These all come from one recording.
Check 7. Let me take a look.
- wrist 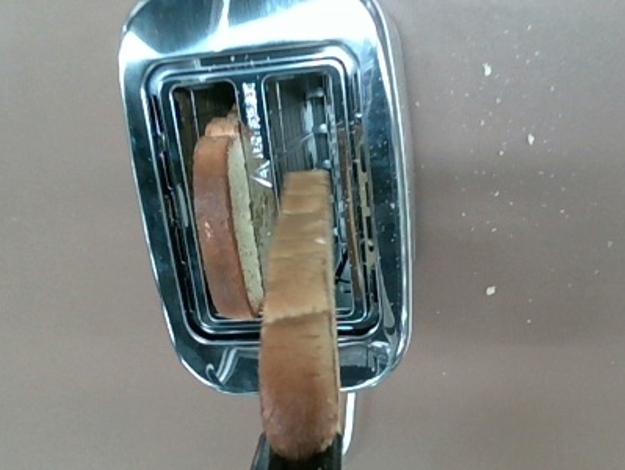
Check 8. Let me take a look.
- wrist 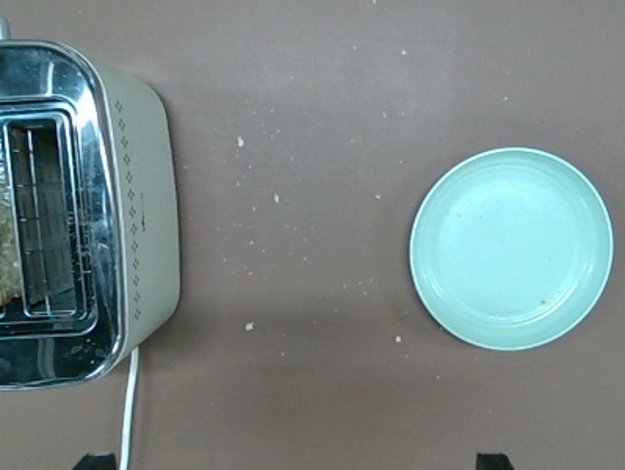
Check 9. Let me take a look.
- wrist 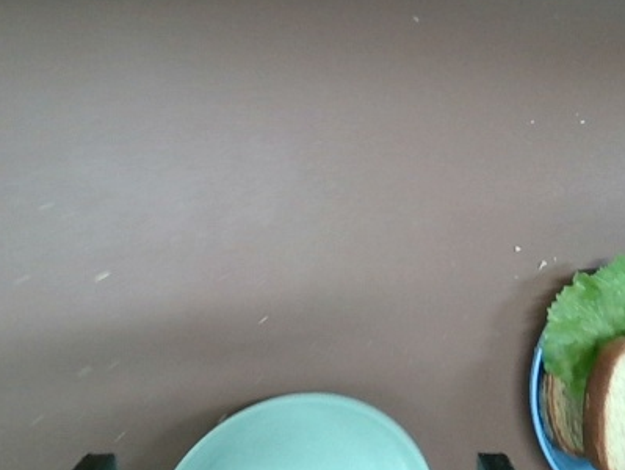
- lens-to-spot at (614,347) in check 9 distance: 42.1 cm
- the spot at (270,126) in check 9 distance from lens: 42.4 cm
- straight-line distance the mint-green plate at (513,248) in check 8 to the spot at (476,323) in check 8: 8.3 cm
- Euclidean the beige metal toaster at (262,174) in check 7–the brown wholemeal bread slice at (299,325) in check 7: 21.7 cm
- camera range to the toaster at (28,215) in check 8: 45.3 cm
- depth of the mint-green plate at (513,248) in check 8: 59.3 cm
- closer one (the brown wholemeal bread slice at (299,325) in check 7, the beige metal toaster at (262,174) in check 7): the brown wholemeal bread slice
